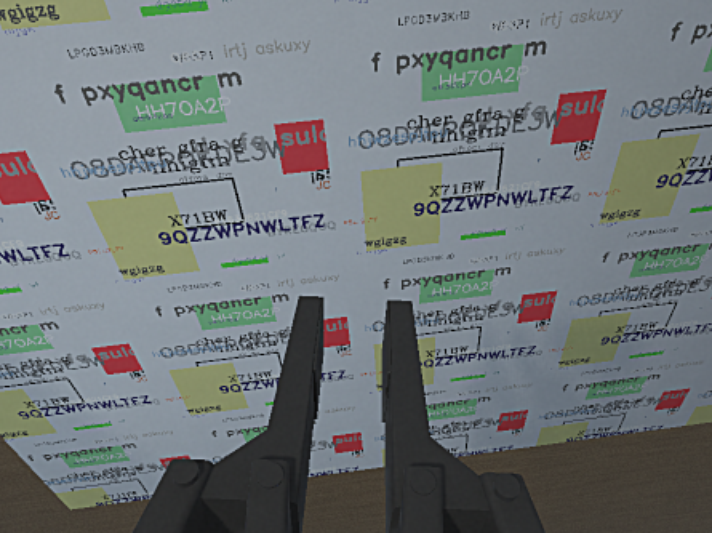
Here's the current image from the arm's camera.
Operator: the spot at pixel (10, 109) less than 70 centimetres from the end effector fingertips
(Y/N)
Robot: Y
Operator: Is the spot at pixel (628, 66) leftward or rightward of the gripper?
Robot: Right
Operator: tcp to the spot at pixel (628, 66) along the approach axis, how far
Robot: 34.0 centimetres
